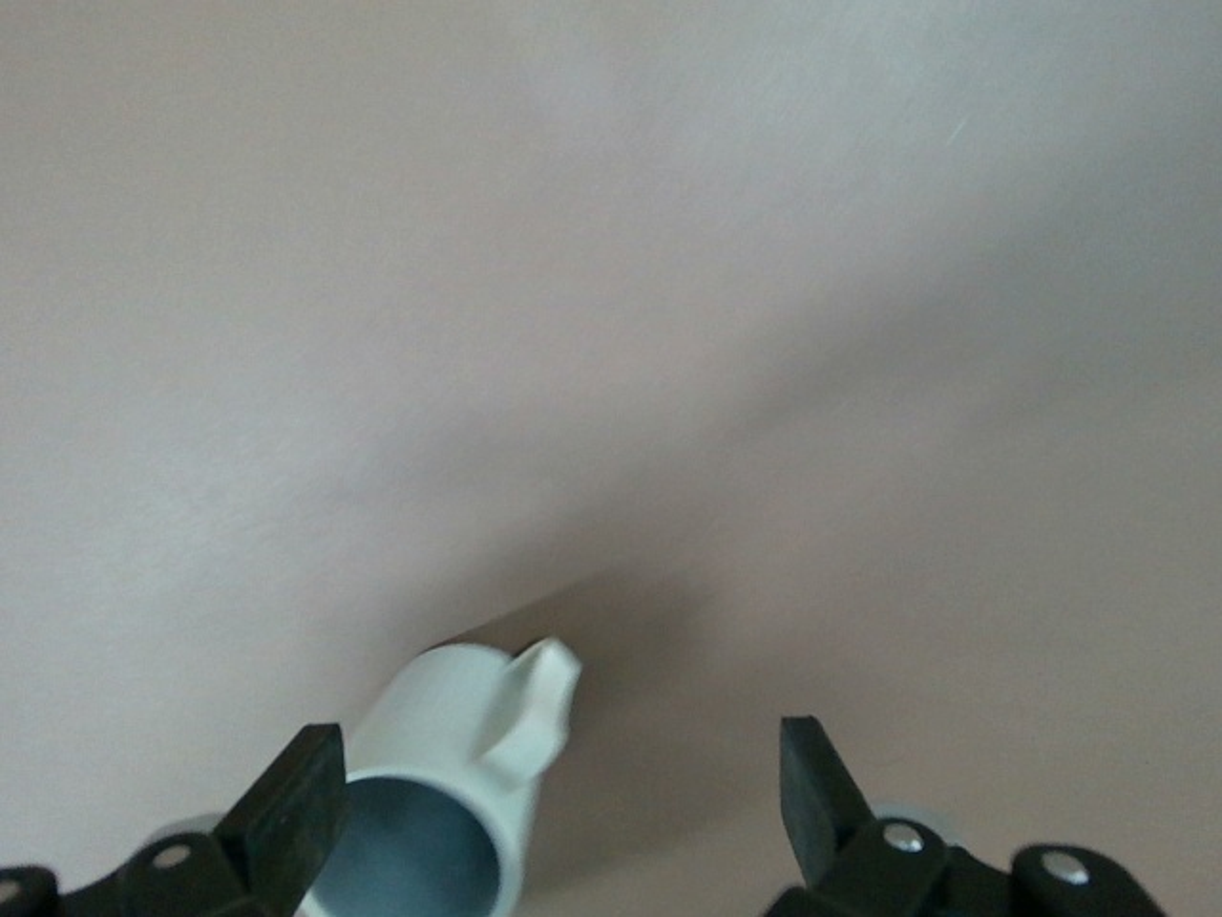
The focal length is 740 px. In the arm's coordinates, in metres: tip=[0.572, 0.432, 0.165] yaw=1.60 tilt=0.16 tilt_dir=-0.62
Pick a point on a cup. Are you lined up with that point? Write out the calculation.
Cup: pixel (451, 753)
Where the gripper would land: (624, 505)
Offset right in the picture ≈ -0.053 m
Offset up in the picture ≈ -0.061 m
Picture right, in the arm's axes = (cos(yaw), sin(yaw)) = (cos(1.60), sin(1.60)) = (-0.029, 1.000)
Picture up, in the arm's axes = (-sin(yaw), cos(yaw)) = (-1.000, -0.029)
Move = offset right * picture right + offset up * picture up = -0.053 * (-0.029, 1.000) + (-0.061) * (-1.000, -0.029) = (0.063, -0.051) m
Goal = tip + move = (0.572, 0.432) + (0.063, -0.051) = (0.635, 0.381) m
Length of the move = sqrt(0.063^2 + (-0.051)^2) = 0.081 m
Lined up (within 0.02 m)? 0.081 >= 0.02, so no
